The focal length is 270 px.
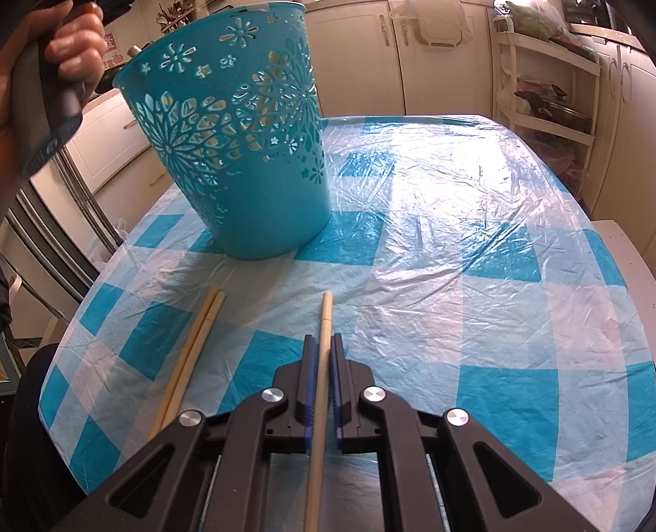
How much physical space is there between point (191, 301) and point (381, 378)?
140 millimetres

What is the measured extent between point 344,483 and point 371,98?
1179mm

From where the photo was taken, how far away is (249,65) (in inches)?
3.69

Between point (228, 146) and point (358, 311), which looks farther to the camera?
point (358, 311)

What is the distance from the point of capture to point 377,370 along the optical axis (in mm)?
114

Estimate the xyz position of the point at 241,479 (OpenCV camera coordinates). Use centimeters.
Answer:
(-2.0, 4.8, 4.3)

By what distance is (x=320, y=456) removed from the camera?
8.9cm

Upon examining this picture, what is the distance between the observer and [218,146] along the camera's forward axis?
118mm

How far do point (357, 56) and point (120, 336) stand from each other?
3.742 ft

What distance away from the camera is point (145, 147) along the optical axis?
940mm

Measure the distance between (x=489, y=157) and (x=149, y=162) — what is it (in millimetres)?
1341

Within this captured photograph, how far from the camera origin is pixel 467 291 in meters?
0.13

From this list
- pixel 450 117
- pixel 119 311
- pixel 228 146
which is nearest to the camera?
pixel 228 146

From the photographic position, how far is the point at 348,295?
0.493 ft

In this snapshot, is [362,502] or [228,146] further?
[228,146]

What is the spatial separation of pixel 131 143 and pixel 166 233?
3.491 ft

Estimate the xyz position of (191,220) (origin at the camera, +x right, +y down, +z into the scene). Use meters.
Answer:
(-0.145, -0.050, 0.255)

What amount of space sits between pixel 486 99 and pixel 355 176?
0.97 metres

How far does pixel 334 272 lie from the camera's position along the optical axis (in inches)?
6.48

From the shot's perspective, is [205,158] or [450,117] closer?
[205,158]

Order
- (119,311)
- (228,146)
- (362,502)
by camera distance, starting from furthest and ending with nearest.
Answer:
(119,311)
(228,146)
(362,502)

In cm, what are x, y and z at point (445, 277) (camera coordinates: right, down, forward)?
(6.8, 0.6, 14.4)

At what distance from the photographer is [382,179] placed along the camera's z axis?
8.98 inches
